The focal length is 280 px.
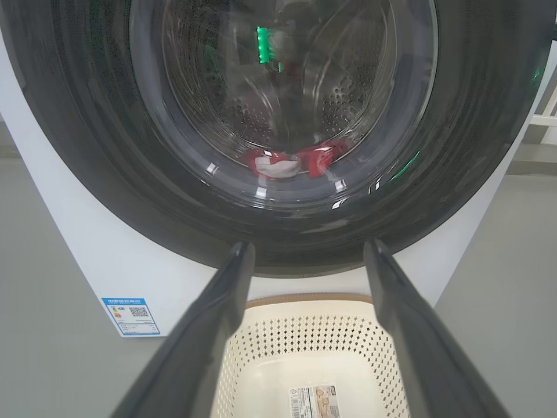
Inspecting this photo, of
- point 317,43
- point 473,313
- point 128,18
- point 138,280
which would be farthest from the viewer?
point 473,313

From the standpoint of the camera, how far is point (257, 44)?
1.100 feet

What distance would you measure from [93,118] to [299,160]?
250 mm

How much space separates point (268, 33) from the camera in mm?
327

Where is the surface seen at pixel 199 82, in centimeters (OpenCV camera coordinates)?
(-9.2, -15.0, 35.2)

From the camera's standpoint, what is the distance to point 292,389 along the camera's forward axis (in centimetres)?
48.3

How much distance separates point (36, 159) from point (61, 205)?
6.3cm

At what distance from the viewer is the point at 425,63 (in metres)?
0.295

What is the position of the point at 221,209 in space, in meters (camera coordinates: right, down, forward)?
(-0.071, 0.002, 0.368)

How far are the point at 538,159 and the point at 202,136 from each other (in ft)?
5.167

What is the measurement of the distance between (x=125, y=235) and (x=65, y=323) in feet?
1.216

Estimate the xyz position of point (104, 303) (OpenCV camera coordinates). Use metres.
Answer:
(-0.293, 0.161, 0.493)

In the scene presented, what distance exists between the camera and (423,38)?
0.933 ft

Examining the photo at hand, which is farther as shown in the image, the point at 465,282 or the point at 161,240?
the point at 465,282

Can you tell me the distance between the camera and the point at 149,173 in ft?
1.091

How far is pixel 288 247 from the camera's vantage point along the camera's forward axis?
38.2cm

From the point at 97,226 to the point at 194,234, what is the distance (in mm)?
141

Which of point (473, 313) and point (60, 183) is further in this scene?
point (473, 313)

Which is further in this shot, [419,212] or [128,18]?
[419,212]

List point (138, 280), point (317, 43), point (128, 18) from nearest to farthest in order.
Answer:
point (128, 18)
point (317, 43)
point (138, 280)

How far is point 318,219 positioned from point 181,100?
8.69 inches

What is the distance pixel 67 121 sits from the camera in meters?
0.288

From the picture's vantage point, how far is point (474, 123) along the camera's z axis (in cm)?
27.7
